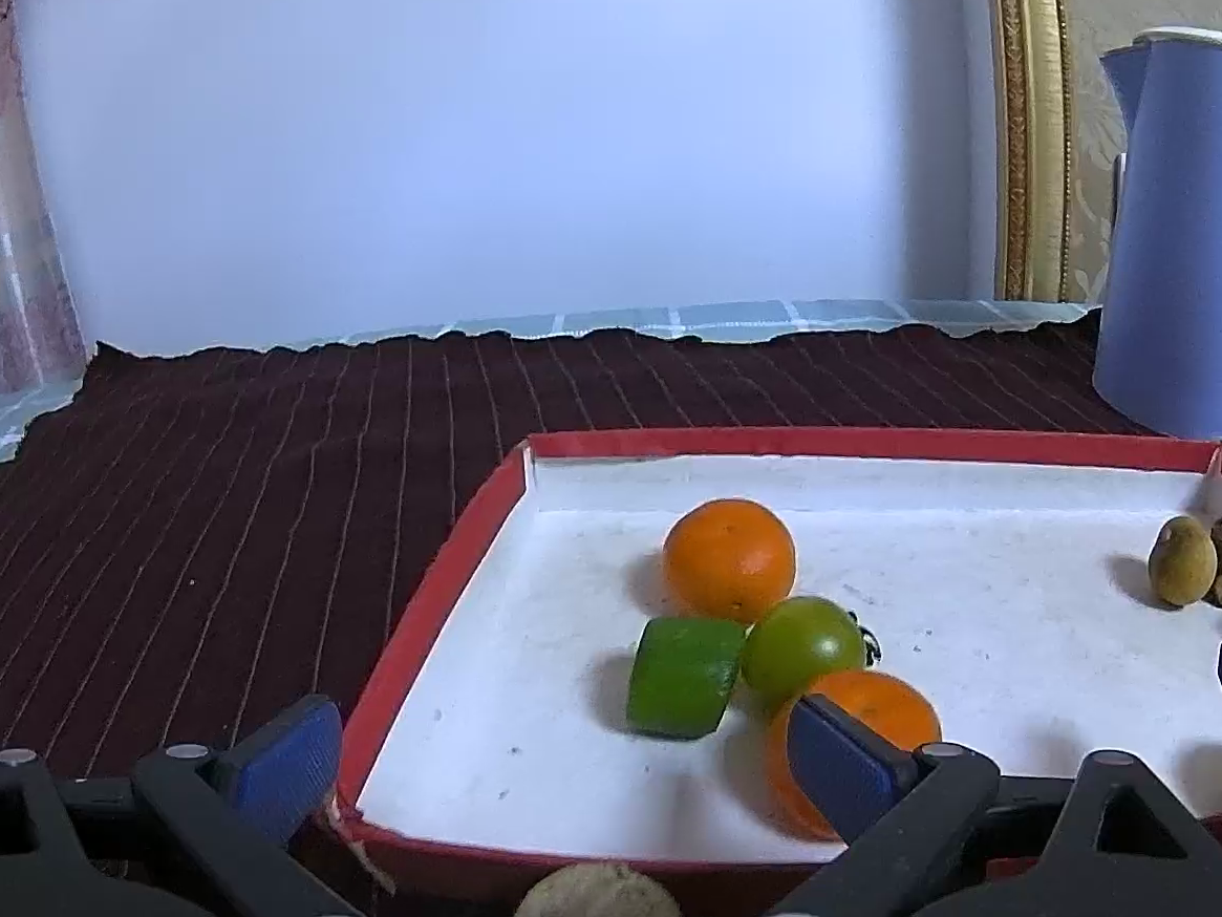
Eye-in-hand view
- If the green fruit @ (x=681, y=682) and the blue kettle were lined up directly in front of the lens without changing how far each is from it, which would be at least partly hidden, the green fruit @ (x=681, y=682) or the blue kettle?
A: the green fruit
B: the blue kettle
- B
- Suppose two copies of the blue kettle slid sideways at the same speed in opposite directions. Which way, right or left, is the one that exits the photo last going?
A: left
B: right
- A
- If a detector's box slid from the green fruit @ (x=681, y=682) onto the blue kettle by mistake, did it slide right or left?
A: right
B: left
- A
